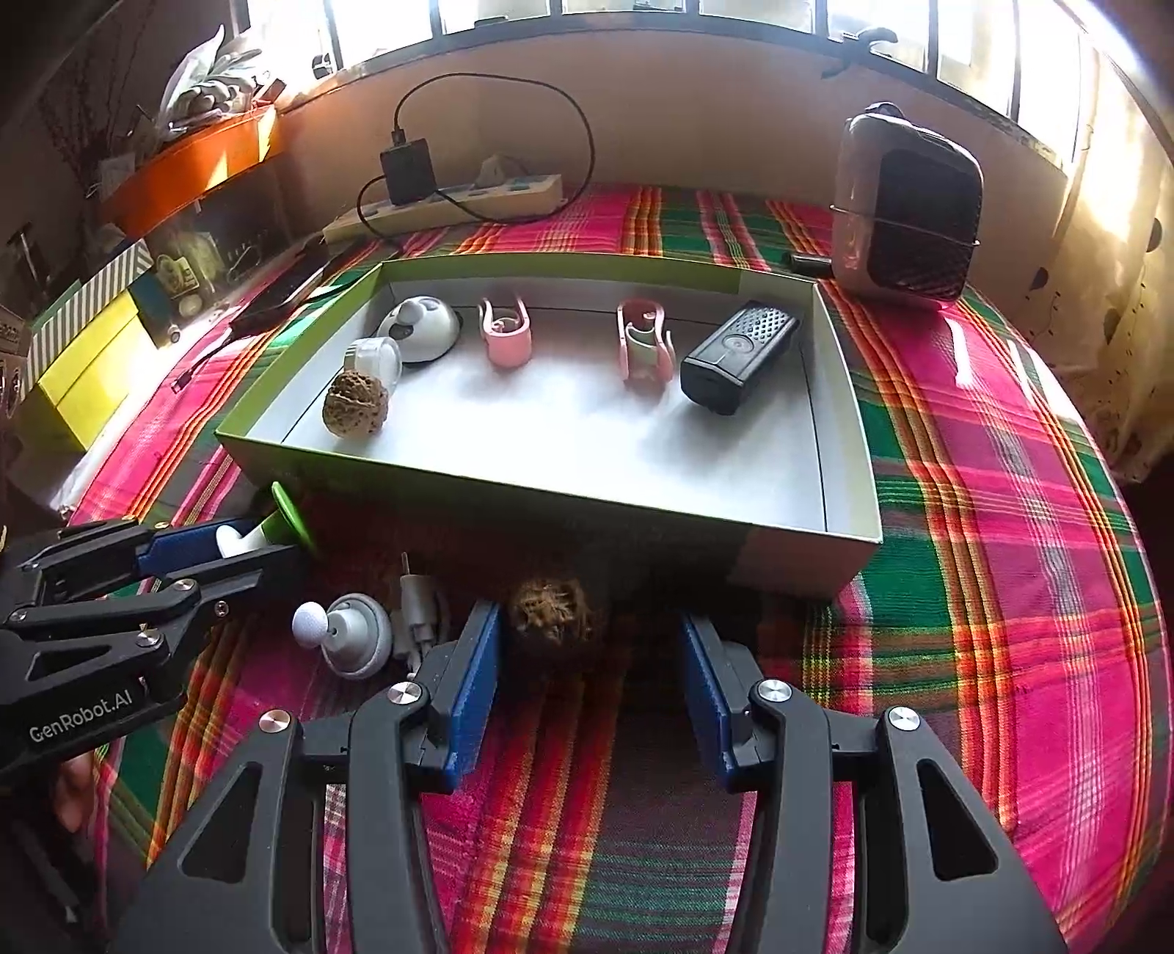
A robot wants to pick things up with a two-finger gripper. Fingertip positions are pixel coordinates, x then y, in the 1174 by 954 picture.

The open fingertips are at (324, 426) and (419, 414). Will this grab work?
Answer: Yes

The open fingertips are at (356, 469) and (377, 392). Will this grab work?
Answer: No

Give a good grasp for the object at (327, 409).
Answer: [[312, 433], [426, 425]]

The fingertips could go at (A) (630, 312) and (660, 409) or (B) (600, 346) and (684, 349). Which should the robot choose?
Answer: B

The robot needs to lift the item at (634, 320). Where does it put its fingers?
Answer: [[594, 354], [690, 352]]

